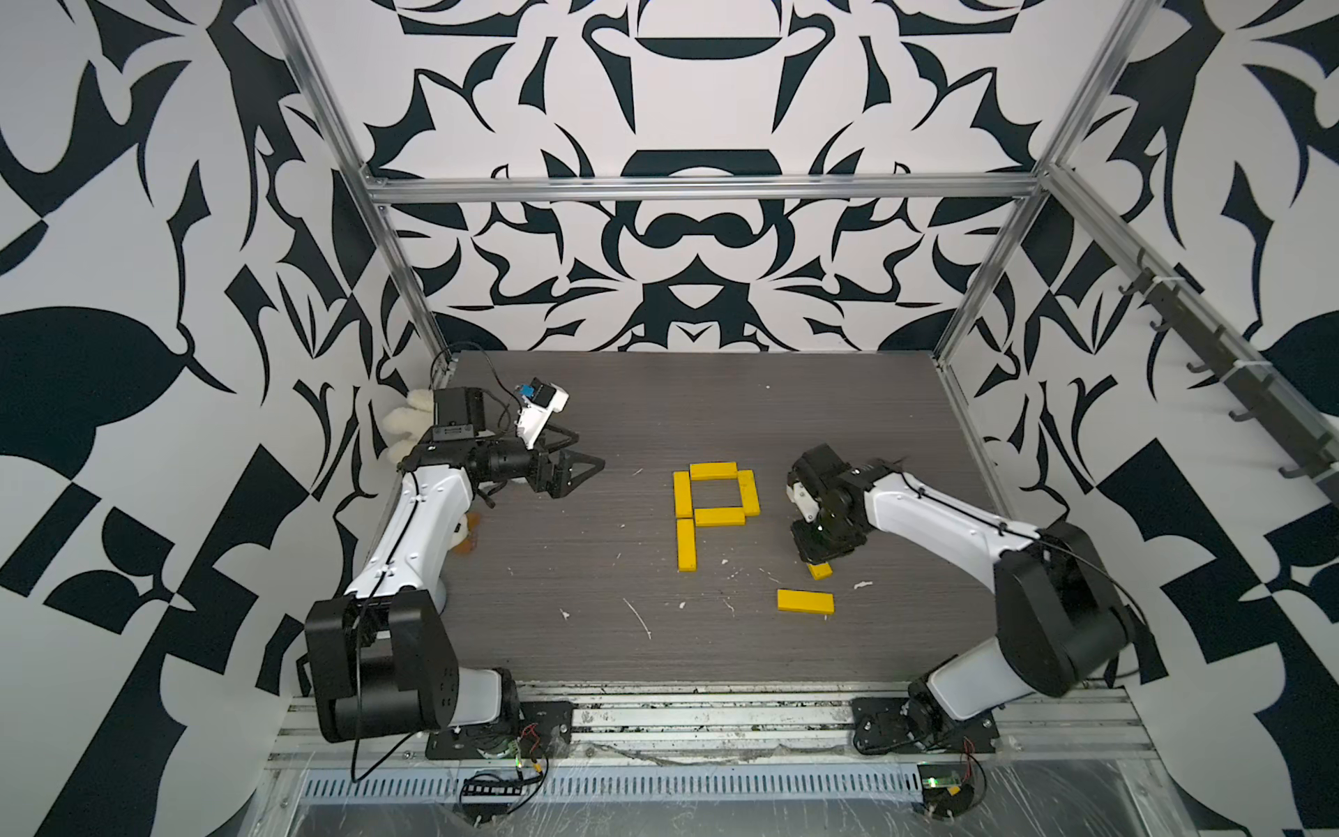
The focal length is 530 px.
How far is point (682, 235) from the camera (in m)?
1.040
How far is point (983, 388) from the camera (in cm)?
114.0
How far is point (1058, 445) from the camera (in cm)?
91.7
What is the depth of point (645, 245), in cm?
106.5
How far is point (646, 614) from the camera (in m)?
0.868
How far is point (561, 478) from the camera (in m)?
0.710
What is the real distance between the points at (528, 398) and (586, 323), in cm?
52.1
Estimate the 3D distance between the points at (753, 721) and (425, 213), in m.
1.037
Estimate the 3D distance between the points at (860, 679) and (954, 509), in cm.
39.5
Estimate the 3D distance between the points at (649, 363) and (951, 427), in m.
0.679
